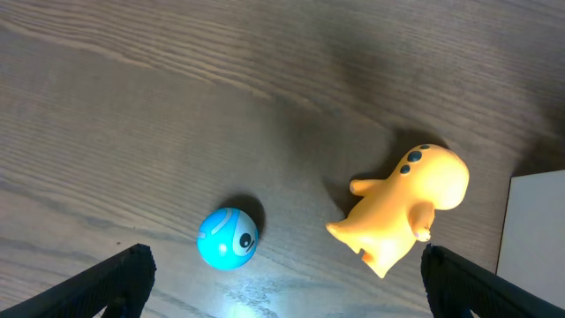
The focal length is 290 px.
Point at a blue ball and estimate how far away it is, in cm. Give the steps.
Pixel: (228, 234)
Endpoints: (205, 260), (249, 217)
Apparent span = sqrt((249 - 205)^2 + (260 - 217)^2) = 62 px
Real span ≈ 5.6 cm
Depth = focal length * real span / apparent span = 290 * 5.6 / 62 = 26.2 cm
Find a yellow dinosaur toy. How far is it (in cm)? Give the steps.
Pixel: (389, 220)
Endpoints: (354, 250), (445, 148)
Apparent span = sqrt((445 - 354)^2 + (250 - 148)^2) = 137 px
Real span ≈ 12.9 cm
Depth = focal length * real span / apparent span = 290 * 12.9 / 137 = 27.3 cm
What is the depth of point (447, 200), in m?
0.262
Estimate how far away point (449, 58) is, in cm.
34.3
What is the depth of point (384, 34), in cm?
35.2
